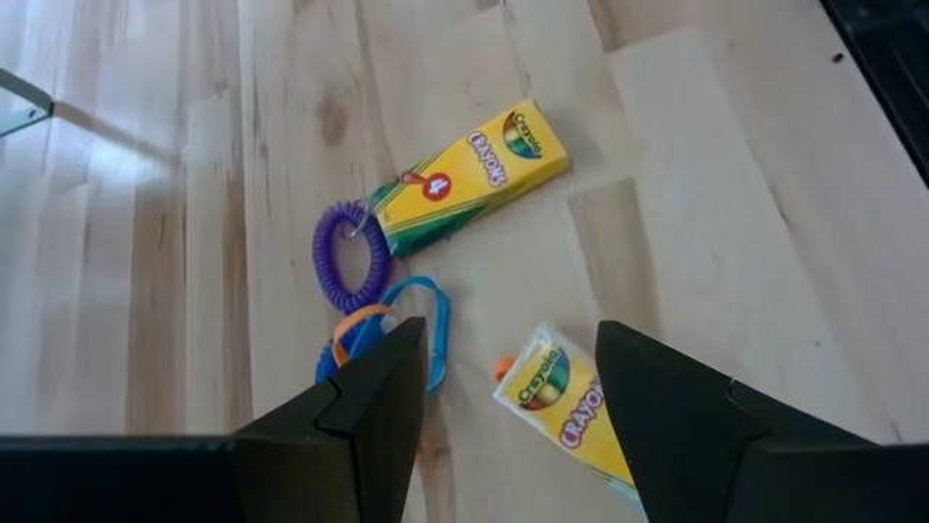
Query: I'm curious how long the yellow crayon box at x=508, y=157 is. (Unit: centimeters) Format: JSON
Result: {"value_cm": 9.6}
